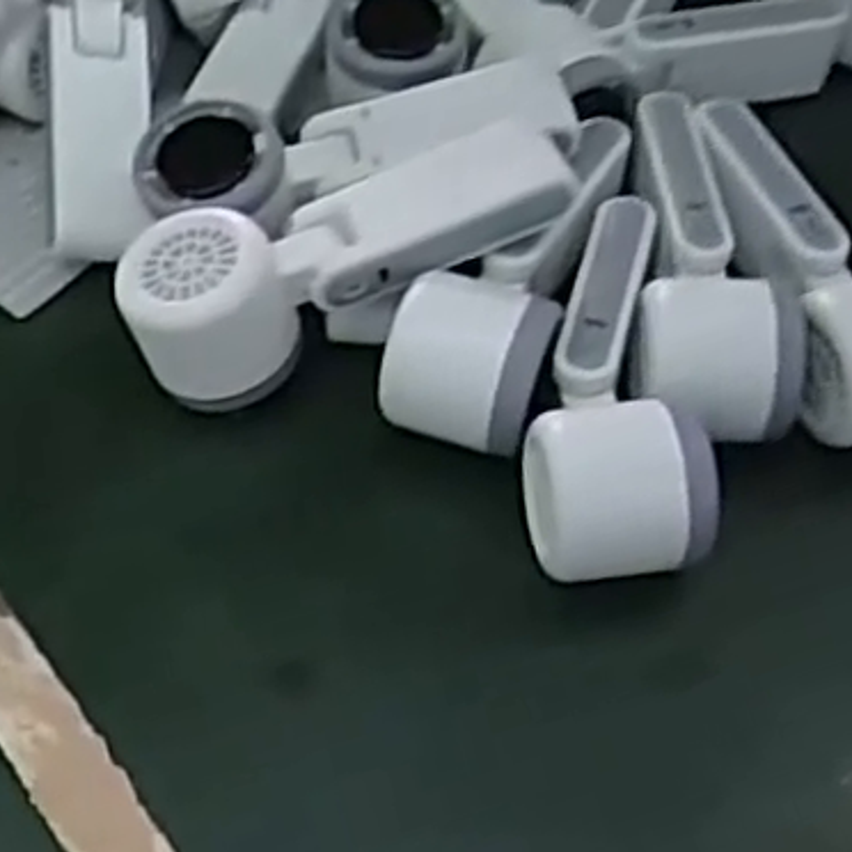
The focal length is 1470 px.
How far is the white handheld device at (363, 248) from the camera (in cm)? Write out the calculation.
Edge pixels: (138, 349), (546, 134)
True span ~ 17.0 cm
Span in pixels = sqrt((546 - 138)**2 + (349 - 134)**2) = 461 px
Depth = focal length * true span / span in pixels = 1470 * 17.0 / 461 = 54.2 cm
